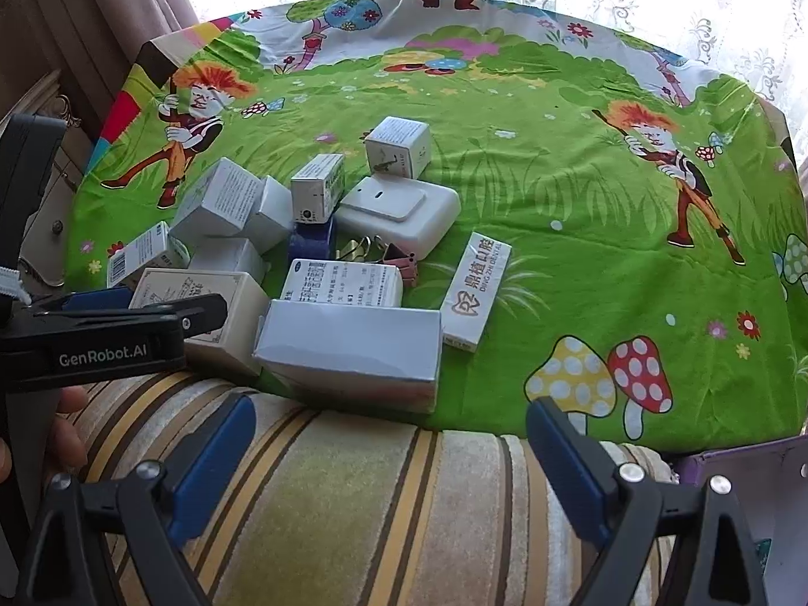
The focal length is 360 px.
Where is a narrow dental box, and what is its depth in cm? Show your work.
Location: (476, 292)
Edges: (450, 284), (494, 300)
Size in pixels = √((494 − 450)² + (300 − 284)²) = 47 px
Actual size ≈ 3.0 cm
Depth = focal length × actual size / size in pixels = 360 × 3.0 / 47 = 23.0 cm
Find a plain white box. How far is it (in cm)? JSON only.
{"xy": [352, 353], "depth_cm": 15.6}
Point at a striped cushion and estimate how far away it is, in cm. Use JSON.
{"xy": [363, 515], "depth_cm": 12.0}
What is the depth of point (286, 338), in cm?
16.2
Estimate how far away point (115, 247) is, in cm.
28.0
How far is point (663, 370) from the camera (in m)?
0.193
